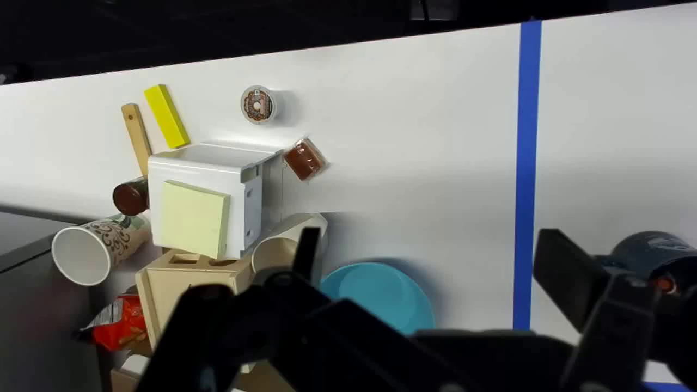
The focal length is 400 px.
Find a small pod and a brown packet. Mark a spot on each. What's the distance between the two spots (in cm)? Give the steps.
Small pod: at (258, 104), depth ≈ 52.2 cm
Brown packet: at (305, 159), depth ≈ 56.5 cm
Difference in the image plane ≈ 8.7 cm
Depth difference = 56.5 - 52.2 = 4.3 cm
Straight-line distance = sqrt(difference in the image plane^2 + depth difference^2) = sqrt(8.7^2 + 4.3^2) = 9.7 cm
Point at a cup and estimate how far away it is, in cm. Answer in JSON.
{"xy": [644, 250], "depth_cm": 47.1}
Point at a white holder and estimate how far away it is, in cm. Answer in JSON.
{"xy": [247, 207], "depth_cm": 47.4}
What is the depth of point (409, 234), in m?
0.578
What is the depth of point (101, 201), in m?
0.678
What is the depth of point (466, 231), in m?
0.559
